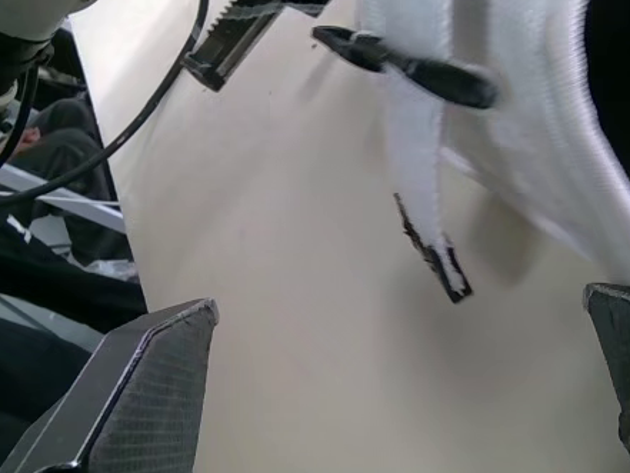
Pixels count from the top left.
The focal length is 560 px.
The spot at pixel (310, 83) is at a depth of 22 centimeters.
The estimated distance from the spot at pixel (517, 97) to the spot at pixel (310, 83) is 14 centimeters.
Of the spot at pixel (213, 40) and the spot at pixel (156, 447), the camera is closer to the spot at pixel (156, 447).
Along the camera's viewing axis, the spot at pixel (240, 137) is 24 centimeters out.
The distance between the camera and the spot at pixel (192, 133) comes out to 27 centimeters.
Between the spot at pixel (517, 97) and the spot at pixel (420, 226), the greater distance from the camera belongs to the spot at pixel (420, 226).
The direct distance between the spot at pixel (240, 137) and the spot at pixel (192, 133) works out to 4 centimeters.
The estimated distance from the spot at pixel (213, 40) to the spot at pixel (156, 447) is 14 centimeters.
